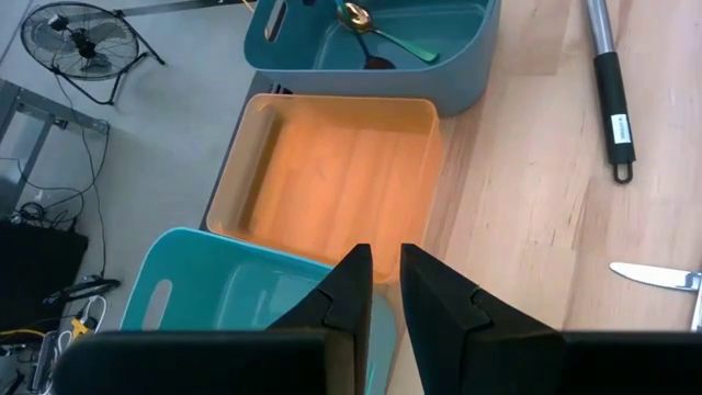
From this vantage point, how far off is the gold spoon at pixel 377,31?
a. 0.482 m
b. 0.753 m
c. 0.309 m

a.

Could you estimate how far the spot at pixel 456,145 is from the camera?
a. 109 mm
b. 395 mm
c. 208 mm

b.

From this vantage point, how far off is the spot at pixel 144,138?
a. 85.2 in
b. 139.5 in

a.

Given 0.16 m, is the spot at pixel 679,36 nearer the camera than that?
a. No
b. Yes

a.

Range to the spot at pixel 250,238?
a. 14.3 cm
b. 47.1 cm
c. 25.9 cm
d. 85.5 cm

b.

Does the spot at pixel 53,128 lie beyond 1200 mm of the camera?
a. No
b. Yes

b.

